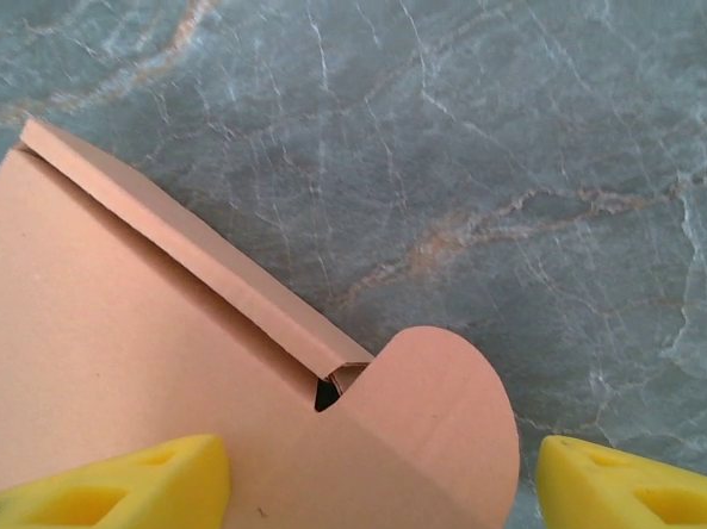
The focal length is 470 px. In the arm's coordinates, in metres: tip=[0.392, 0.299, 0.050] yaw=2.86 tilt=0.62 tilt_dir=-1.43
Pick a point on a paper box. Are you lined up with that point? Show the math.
Paper box: at (141, 334)
Going straight down, the gripper lands at: (382, 457)
Error right in the picture ≈ -0.052 m
Error up in the picture ≈ 0.025 m
Picture right, in the arm's axes = (cos(yaw), sin(yaw)) = (cos(2.86), sin(2.86)) = (-0.961, 0.278)
Picture up, in the arm's axes = (-sin(yaw), cos(yaw)) = (-0.278, -0.961)
Move = error right × picture right + error up × picture up = -0.052 × (-0.961, 0.278) + 0.025 × (-0.278, -0.961) = (0.043, -0.038) m
Target = tip + move = (0.392, 0.299) + (0.043, -0.038) = (0.435, 0.261) m
Distance to move = √(0.043² + (-0.038)²) = 0.057 m
Lined up (within 0.02 m)? 0.057 ≥ 0.02, so no
